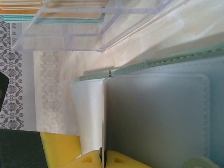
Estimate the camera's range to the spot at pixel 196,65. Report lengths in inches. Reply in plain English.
The range from the camera to the spot at pixel 196,65 is 2.7 inches.

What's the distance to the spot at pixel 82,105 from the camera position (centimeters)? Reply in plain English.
The distance between the lens and the spot at pixel 82,105 is 16.0 centimeters.

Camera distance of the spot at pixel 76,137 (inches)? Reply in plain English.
The distance between the lens and the spot at pixel 76,137 is 6.2 inches.

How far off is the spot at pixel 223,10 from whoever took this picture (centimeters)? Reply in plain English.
The depth of the spot at pixel 223,10 is 6.3 centimeters.

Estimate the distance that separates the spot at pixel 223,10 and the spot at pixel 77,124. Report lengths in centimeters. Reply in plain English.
The 3D distance between the spot at pixel 223,10 and the spot at pixel 77,124 comes to 17.0 centimeters.

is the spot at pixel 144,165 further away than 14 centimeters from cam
No

